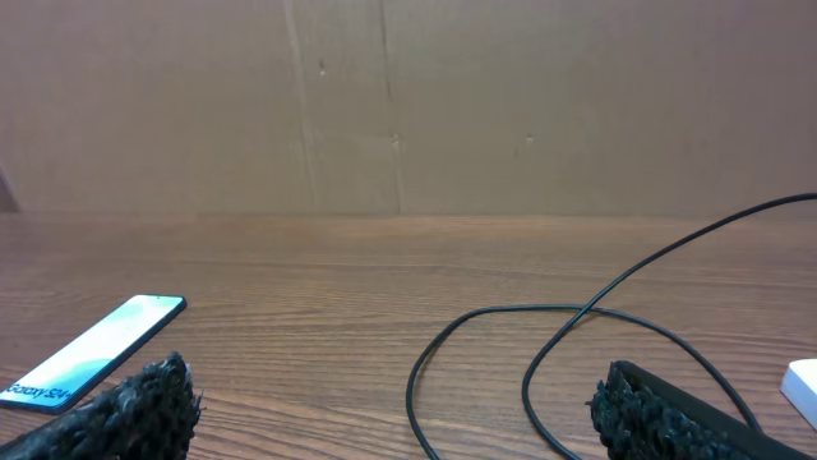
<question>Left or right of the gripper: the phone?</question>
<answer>Left.</answer>
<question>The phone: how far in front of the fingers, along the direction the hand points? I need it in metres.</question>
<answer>0.20 m.</answer>
